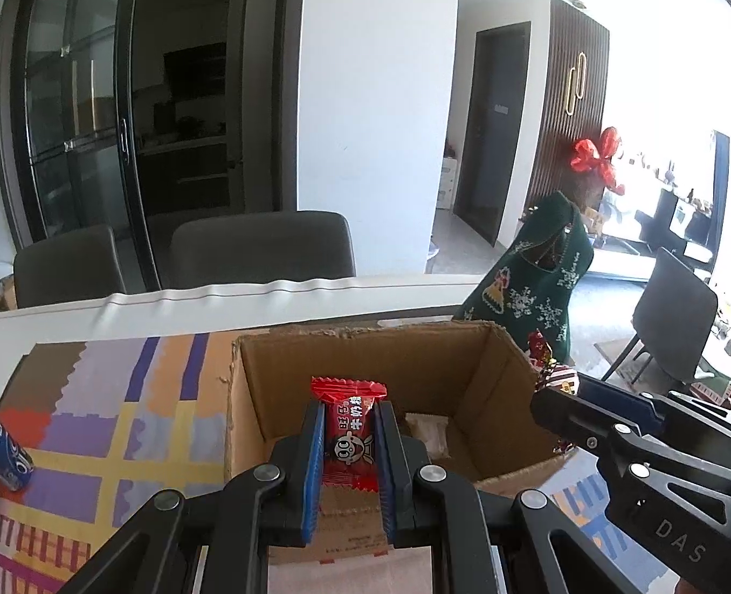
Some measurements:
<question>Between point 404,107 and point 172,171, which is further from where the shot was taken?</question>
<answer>point 172,171</answer>
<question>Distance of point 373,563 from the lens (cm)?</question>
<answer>22.6 cm</answer>
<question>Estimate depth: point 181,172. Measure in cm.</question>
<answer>273.4 cm</answer>
